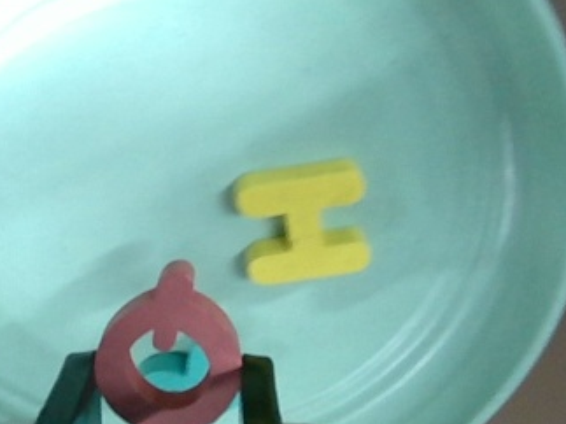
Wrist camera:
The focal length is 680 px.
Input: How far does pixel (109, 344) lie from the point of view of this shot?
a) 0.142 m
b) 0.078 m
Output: a
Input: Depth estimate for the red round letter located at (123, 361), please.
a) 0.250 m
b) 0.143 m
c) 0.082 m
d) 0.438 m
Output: b
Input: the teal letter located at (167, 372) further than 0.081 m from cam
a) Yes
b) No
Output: a
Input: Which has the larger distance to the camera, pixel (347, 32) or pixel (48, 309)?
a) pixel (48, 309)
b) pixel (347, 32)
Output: a
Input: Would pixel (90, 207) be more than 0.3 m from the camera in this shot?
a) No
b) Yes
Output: a
